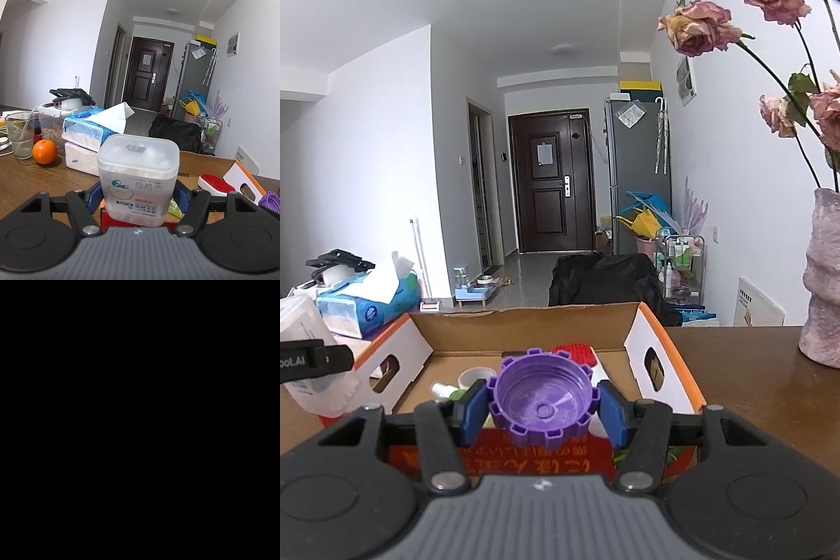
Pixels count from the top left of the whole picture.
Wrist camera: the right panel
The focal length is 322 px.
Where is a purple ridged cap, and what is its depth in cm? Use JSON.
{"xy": [542, 399], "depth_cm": 14.3}
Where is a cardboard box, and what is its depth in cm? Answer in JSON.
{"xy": [525, 328], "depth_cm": 42.6}
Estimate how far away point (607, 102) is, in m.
2.376
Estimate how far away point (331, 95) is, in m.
2.196
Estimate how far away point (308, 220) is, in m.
2.754
